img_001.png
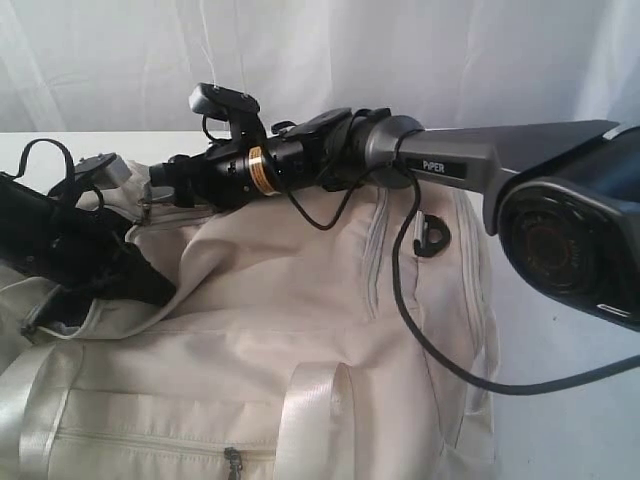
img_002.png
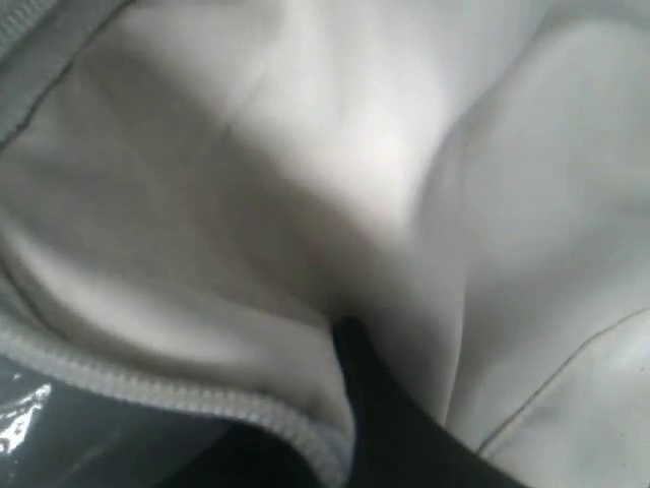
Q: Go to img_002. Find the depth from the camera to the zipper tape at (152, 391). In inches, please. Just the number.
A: 3.1
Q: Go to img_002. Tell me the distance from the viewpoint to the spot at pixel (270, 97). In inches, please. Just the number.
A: 4.4
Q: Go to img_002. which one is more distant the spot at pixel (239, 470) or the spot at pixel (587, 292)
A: spot at pixel (587, 292)
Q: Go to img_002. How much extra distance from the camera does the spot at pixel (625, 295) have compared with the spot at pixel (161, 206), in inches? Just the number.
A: 1.6
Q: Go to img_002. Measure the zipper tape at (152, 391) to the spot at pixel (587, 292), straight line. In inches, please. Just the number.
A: 4.7
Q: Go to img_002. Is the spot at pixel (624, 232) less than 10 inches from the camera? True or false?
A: true
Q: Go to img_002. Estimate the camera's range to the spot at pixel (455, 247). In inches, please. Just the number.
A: 5.1
